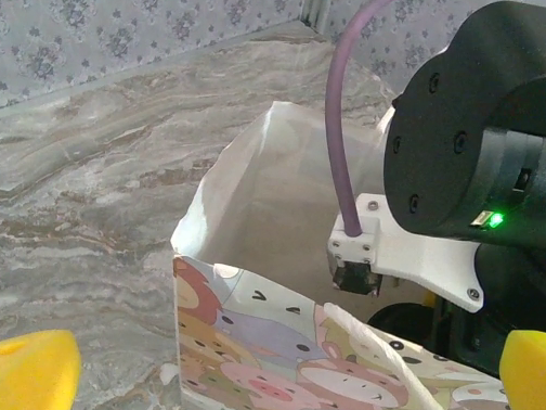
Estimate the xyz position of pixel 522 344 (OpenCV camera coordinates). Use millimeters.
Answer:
(51, 29, 86)

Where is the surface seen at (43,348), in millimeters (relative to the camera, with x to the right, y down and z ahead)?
(-45, 28, 84)

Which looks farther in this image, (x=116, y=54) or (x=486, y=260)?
(x=116, y=54)

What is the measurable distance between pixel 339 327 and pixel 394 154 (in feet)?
0.24

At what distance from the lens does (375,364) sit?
0.19 meters

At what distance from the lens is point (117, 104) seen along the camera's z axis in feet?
2.01

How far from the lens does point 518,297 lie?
180 mm

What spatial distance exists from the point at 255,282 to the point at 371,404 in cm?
10.7

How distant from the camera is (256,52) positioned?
2.484 ft

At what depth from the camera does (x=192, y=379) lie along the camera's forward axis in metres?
0.30

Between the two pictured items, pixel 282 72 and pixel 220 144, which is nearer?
pixel 220 144

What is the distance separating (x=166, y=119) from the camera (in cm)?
60.9

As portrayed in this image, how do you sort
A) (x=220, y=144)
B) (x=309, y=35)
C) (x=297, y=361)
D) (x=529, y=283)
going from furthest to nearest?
(x=309, y=35)
(x=220, y=144)
(x=297, y=361)
(x=529, y=283)

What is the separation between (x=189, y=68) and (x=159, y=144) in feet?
0.61

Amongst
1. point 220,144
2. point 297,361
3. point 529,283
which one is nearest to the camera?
point 529,283

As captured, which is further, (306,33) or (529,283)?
(306,33)

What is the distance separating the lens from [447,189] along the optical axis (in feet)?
0.38

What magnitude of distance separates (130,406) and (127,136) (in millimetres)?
344

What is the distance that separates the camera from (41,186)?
0.50m

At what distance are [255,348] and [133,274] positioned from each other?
267 mm

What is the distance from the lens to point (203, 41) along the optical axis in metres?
0.76

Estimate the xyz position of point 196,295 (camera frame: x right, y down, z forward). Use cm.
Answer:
(-3.5, 4.2, 20.0)

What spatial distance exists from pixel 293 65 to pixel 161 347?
0.53 meters
